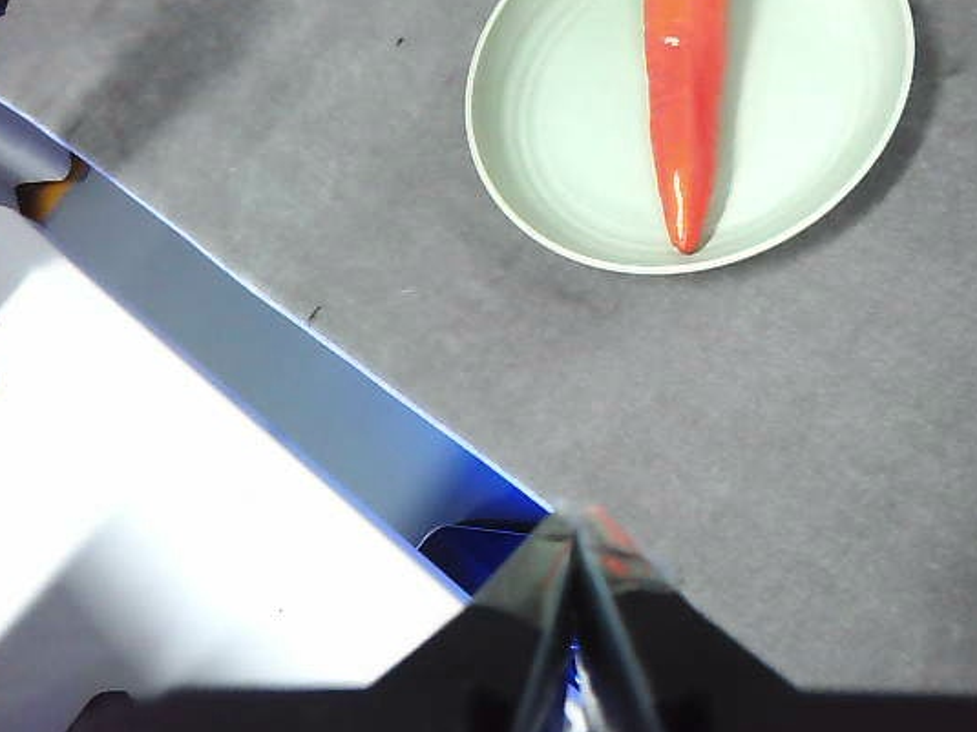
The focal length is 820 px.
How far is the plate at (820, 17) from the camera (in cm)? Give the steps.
True size ~ 19.4 cm
Opposite edges: (466, 104), (904, 104)
Size in the image = 904 - 466 = 438 px
Depth = focal length * true size / size in the image = 820 * 19.4 / 438 = 36.3 cm
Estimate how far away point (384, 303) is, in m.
0.397
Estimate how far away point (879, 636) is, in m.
0.301
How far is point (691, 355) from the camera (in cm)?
35.1
